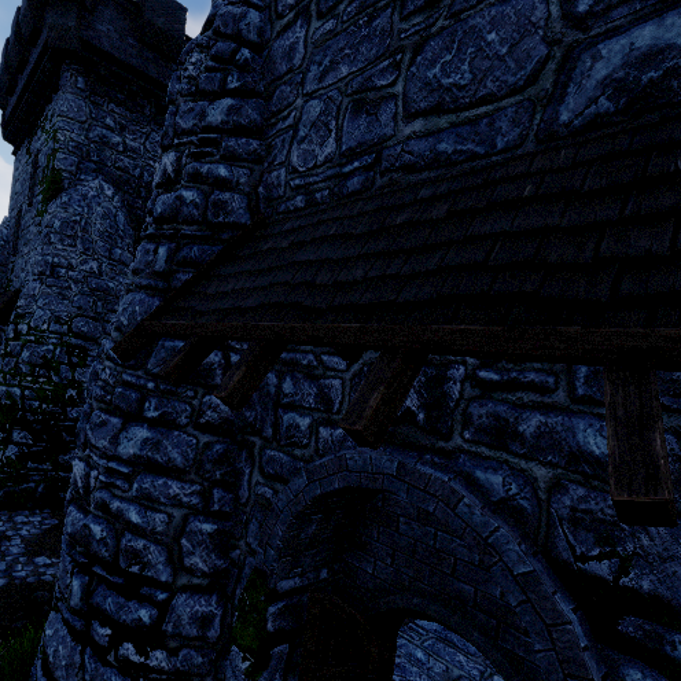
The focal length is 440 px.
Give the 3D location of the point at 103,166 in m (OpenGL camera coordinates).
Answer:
(-8.03, 5.82, -15.57)

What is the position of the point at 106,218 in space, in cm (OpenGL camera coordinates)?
(-775, 396, -1507)

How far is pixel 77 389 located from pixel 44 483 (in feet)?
9.71

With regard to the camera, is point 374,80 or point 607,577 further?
point 374,80

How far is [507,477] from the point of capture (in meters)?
2.78

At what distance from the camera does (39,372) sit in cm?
1325

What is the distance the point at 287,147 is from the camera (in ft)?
16.8

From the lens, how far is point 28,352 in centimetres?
1335

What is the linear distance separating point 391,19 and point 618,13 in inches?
81.7

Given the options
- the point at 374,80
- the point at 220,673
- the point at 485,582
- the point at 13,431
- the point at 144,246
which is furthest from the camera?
the point at 13,431

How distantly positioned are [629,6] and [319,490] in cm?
399

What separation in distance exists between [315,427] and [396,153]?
2.56 metres

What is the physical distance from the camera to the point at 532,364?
9.12ft

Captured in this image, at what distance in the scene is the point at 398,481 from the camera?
3274mm

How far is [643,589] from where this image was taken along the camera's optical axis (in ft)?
7.14

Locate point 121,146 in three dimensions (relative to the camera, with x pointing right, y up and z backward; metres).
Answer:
(-7.59, 6.66, -15.96)

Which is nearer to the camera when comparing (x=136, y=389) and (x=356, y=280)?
(x=356, y=280)

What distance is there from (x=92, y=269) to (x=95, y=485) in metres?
11.3

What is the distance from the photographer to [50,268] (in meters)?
14.0

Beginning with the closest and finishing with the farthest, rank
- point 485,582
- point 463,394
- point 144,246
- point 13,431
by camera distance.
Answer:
point 463,394 → point 485,582 → point 144,246 → point 13,431

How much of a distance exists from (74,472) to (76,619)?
5.63 feet

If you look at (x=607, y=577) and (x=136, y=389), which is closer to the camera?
(x=607, y=577)

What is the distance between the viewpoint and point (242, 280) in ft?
13.6
